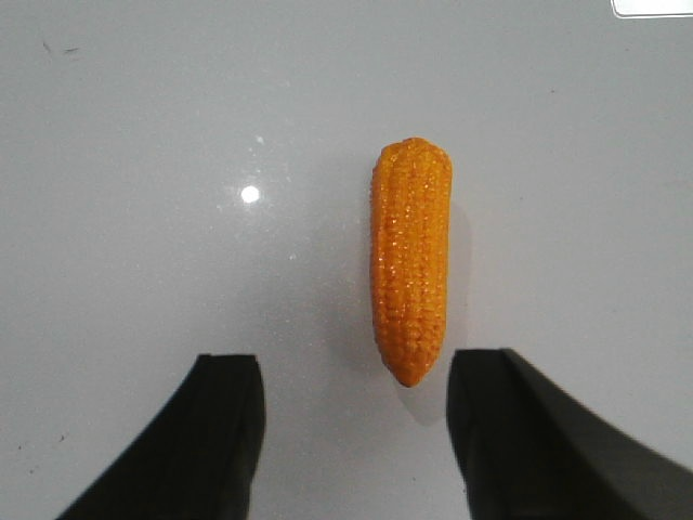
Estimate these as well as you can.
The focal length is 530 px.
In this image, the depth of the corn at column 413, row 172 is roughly 283 mm.
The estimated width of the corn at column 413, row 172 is 38 mm.
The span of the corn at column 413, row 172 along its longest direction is 133 mm.
